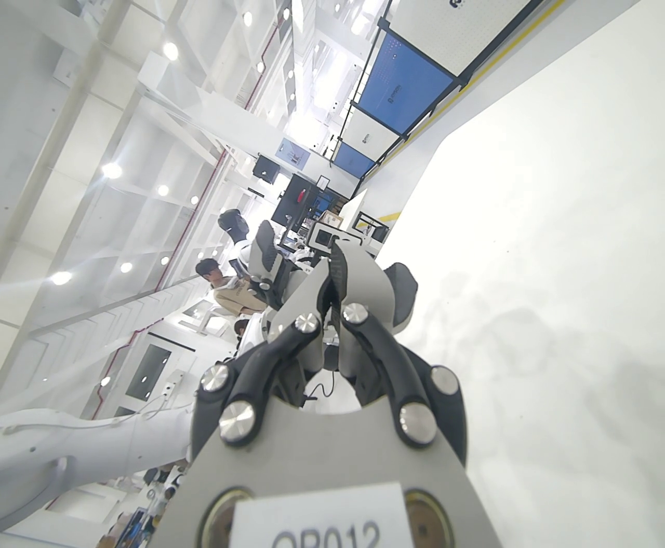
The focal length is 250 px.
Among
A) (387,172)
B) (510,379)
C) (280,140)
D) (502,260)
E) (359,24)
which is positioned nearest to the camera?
(510,379)

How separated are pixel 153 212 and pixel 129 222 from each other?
49.2 centimetres

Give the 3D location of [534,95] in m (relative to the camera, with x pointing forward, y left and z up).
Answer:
(0.340, -0.286, 0.241)

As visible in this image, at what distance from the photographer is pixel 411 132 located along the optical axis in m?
3.501

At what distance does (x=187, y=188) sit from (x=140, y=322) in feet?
10.516

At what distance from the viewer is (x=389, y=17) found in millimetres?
2159

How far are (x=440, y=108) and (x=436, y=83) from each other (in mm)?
276

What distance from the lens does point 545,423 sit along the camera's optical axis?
0.160 meters

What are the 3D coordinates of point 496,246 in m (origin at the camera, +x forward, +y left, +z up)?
(0.275, -0.188, 0.017)

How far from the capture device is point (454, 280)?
313mm

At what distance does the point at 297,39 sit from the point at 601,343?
7095mm

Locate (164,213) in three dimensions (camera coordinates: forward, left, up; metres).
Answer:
(5.146, 3.833, 1.063)

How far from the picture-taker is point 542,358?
0.180 metres

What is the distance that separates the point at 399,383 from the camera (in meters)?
0.069

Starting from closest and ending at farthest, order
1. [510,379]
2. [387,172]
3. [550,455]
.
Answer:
1. [550,455]
2. [510,379]
3. [387,172]

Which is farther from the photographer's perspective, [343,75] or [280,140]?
[343,75]

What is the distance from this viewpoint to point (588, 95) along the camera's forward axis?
0.834 ft

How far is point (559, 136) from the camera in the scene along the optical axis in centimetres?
26.4

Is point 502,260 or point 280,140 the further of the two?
point 280,140

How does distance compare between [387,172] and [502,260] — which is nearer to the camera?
[502,260]

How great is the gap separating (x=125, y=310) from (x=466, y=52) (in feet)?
22.322

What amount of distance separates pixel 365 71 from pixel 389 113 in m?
0.626

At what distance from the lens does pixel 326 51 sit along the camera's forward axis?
5.236 meters
